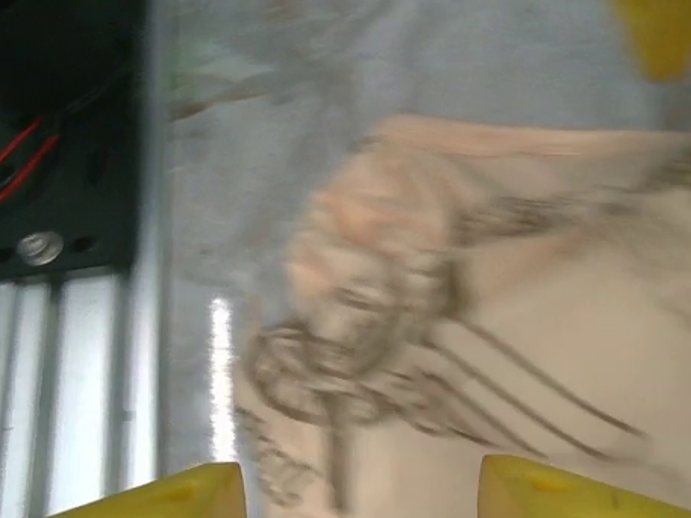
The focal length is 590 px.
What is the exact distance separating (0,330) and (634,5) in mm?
247

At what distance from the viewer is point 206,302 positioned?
0.229m

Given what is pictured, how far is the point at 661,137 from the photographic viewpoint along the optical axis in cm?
22.8

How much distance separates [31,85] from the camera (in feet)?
0.768

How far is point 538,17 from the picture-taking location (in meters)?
0.255

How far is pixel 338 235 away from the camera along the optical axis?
0.231 m

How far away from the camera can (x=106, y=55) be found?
25.0 centimetres

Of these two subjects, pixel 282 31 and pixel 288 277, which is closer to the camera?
pixel 288 277

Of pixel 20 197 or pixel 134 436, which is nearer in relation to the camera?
pixel 134 436

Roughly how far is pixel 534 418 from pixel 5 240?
8.42 inches

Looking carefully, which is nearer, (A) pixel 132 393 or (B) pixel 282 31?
(A) pixel 132 393

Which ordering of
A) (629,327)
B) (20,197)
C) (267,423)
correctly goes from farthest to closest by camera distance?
(20,197) > (267,423) > (629,327)

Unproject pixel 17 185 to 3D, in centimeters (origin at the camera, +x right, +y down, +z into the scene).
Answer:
(-13.5, -3.0, 24.4)

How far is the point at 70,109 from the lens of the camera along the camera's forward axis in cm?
25.1

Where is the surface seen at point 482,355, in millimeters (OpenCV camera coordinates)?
(43, 30, 185)

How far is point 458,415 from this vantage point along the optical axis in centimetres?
18.4

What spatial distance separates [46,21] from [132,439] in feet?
0.509

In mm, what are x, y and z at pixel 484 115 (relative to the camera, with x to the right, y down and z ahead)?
(57, -59, 241)

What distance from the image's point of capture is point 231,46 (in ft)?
0.893

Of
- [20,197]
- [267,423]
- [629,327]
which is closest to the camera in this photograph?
[629,327]

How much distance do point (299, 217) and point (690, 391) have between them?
0.149 metres

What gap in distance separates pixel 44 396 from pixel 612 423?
20.1cm

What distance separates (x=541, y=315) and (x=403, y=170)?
3.29 inches
